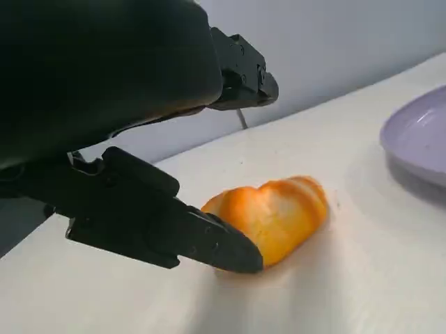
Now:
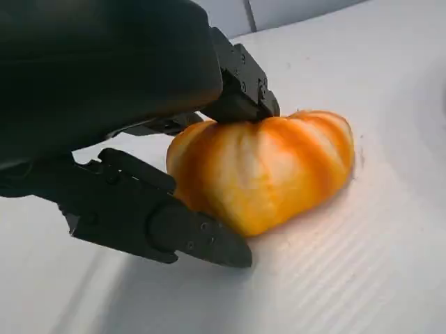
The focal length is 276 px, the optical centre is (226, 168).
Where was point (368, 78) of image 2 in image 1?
[335, 152]
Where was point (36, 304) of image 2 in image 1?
out of view
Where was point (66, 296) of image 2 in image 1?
out of view
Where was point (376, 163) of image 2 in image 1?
[347, 205]
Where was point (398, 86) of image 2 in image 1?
[356, 155]
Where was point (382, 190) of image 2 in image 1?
[353, 221]
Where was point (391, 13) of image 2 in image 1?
[345, 108]
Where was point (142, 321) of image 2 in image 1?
out of view
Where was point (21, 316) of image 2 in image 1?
out of view
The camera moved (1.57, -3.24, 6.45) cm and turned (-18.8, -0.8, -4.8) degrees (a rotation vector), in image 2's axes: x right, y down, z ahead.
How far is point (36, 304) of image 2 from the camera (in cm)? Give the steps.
Same point in image 1: out of view, so can't triangulate
Depth by eye ≈ 17.0 cm
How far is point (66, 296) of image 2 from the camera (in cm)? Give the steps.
Same point in image 1: out of view, so can't triangulate
Depth by eye ≈ 16.6 cm
